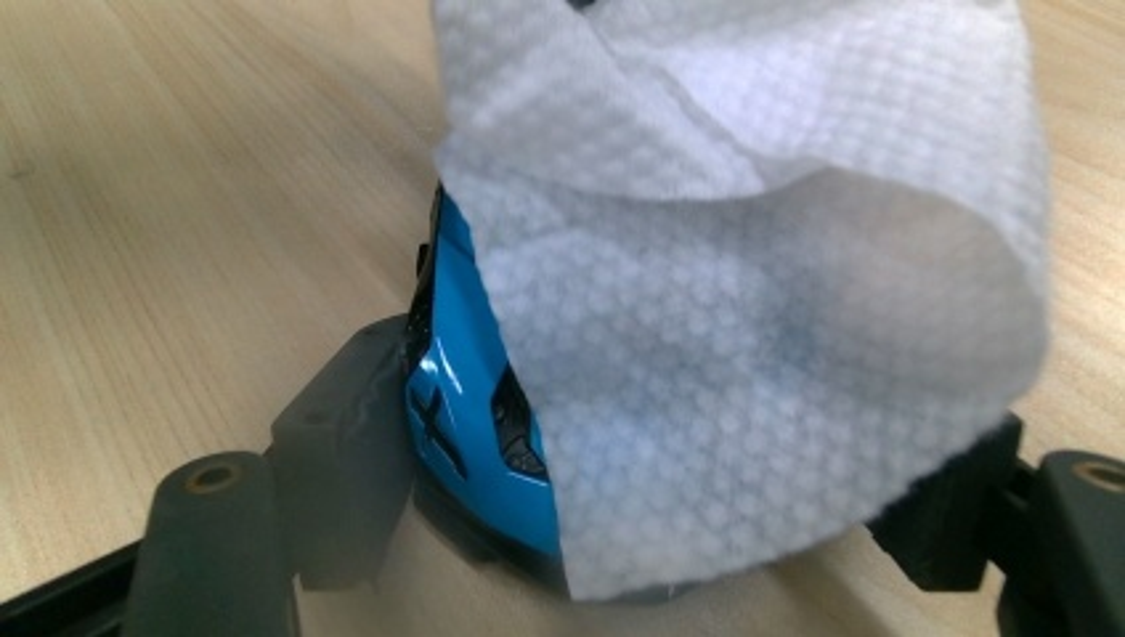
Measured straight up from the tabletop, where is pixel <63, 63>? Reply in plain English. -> Its height is 0 millimeters.
